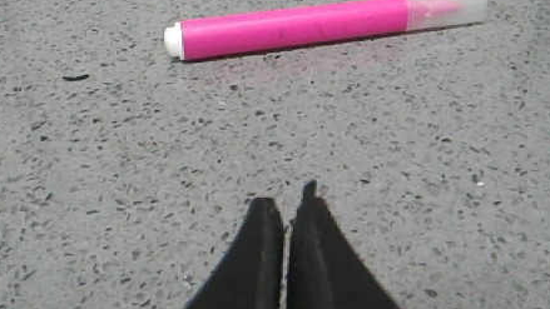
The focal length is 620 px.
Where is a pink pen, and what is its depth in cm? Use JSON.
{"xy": [325, 21], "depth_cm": 24.4}
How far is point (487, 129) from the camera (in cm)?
20.6
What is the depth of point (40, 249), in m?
0.169
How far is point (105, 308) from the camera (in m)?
0.154
